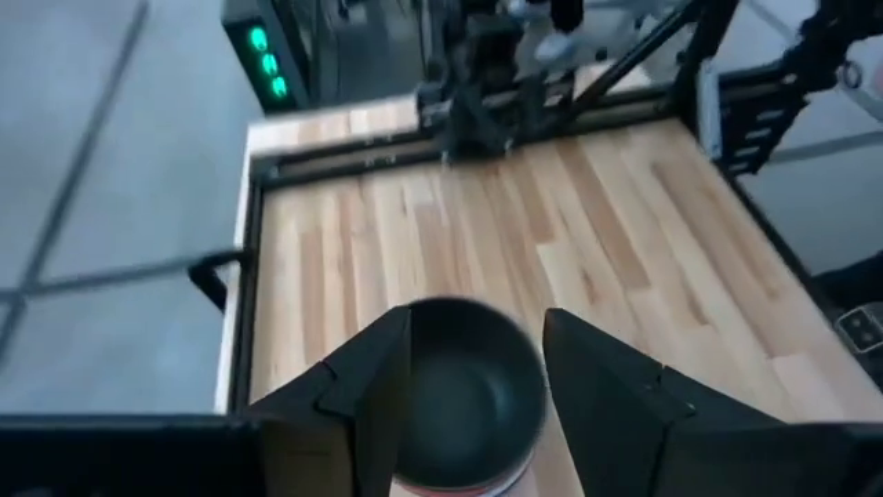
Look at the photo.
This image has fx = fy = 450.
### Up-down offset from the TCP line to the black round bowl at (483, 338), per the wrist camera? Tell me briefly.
It's 15.8 centimetres down.

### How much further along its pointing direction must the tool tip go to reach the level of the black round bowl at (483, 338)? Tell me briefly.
That'd be 26.1 centimetres.

